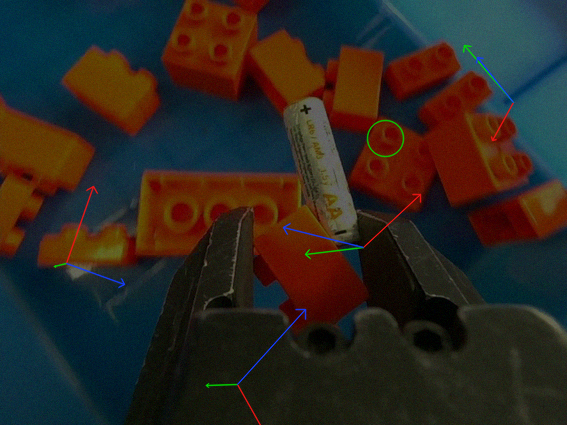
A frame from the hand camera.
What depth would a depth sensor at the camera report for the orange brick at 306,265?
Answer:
approximately 3.7 inches
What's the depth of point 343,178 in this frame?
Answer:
approximately 4.3 inches
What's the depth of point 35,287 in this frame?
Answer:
approximately 4.9 inches
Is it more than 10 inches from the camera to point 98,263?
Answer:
no
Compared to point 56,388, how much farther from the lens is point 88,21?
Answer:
approximately 2.0 inches
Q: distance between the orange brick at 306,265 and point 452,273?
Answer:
approximately 1.4 inches
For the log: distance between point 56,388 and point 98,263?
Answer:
approximately 1.6 inches
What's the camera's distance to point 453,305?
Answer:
approximately 2.5 inches
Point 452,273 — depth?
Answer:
approximately 2.8 inches
